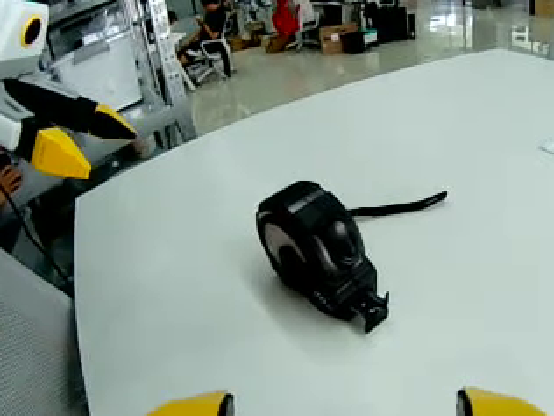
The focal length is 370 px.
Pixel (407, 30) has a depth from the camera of 4.318 m.
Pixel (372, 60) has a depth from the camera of 3.646 m.
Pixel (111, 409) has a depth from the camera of 0.233 m.
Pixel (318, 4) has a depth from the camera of 4.400 m.
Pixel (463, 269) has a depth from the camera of 0.271 m.
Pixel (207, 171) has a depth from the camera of 0.526 m.
